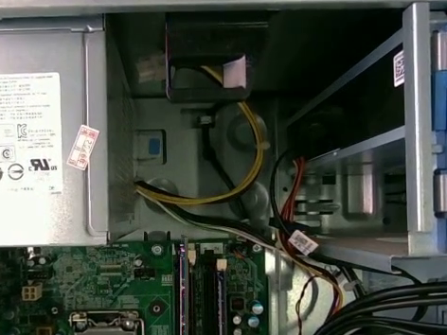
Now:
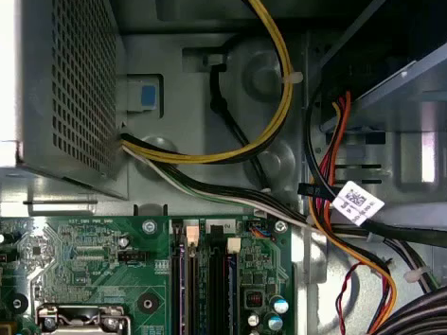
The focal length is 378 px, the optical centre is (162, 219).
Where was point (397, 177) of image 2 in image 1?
[344, 209]
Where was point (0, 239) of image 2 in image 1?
[42, 261]
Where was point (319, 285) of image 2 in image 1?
[287, 291]
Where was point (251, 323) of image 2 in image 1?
[235, 322]
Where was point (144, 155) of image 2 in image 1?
[153, 197]
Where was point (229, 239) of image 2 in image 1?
[218, 260]
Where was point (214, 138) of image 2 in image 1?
[206, 180]
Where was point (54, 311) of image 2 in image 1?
[84, 316]
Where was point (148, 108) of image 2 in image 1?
[154, 156]
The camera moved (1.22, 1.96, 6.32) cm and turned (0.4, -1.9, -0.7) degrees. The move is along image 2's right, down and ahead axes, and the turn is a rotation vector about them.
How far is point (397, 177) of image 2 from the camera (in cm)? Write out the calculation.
Match in image 1: (344, 209)
Lens distortion: small
With the camera's turn undone = (344, 209) rotated by (-0.4, 1.9, 0.7) degrees = (360, 214)
Parallax in x = 360 - 397 = -37 px
Pixels from centre = 360 - 162 = 198 px
Depth = (focal length · move right - pixels from centre · move ahead) / parallax = (378 · 1.22 - 198 · 6.32) / (-37) = (461.16 - 1251.36) / (-37) = -790.2 / (-37) = 21.4 cm
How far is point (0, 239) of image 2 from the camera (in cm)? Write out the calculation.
Match in image 1: (42, 261)
Lens distortion: small
With the camera's turn undone = (42, 261) rotated by (-0.4, 1.9, 0.7) degrees = (55, 262)
Parallax in x = 55 - 0 = 55 px
Pixels from centre = 55 - 162 = -107 px
Depth = (focal length · move right - pixels from centre · move ahead) / parallax = (378 · 1.22 - (-107) · 6.32) / 55 = (461.16 - (-676.24)) / 55 = 1137.4 / 55 = 20.7 cm
